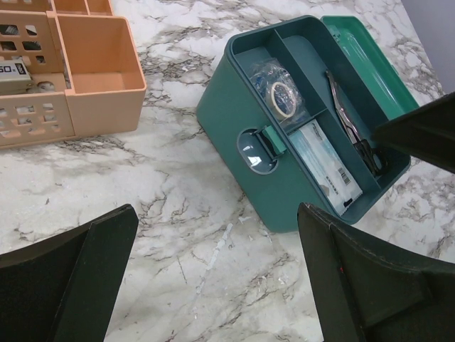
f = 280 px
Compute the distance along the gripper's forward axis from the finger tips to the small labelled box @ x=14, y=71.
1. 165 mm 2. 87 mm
1. 165 mm
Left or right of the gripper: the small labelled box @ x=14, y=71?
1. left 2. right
1. left
